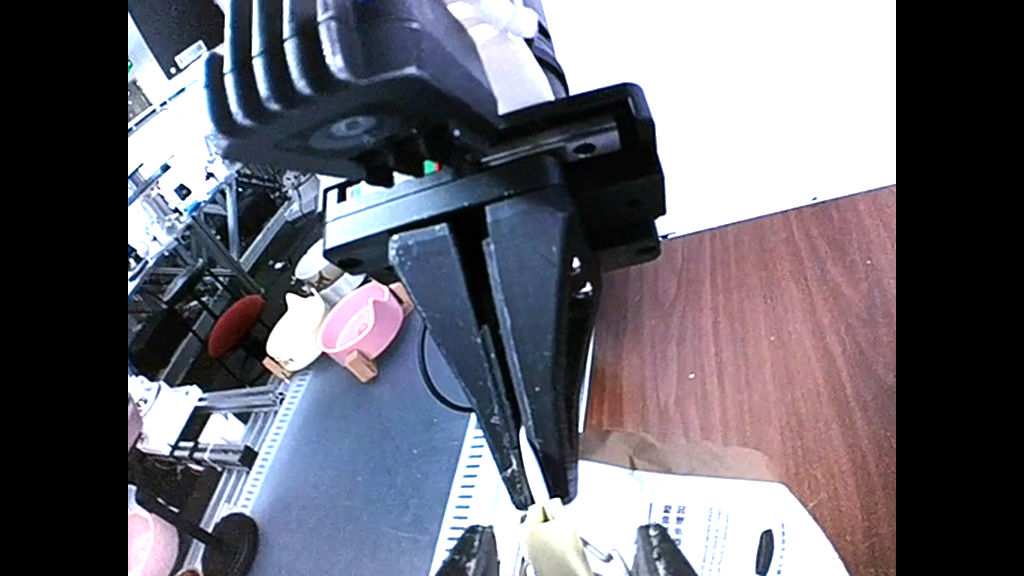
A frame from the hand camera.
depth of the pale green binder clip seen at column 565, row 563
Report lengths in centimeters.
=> 9.5 centimetres
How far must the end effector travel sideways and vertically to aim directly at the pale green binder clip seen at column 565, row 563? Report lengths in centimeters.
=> 0.0 centimetres to the right / 0.7 centimetres down
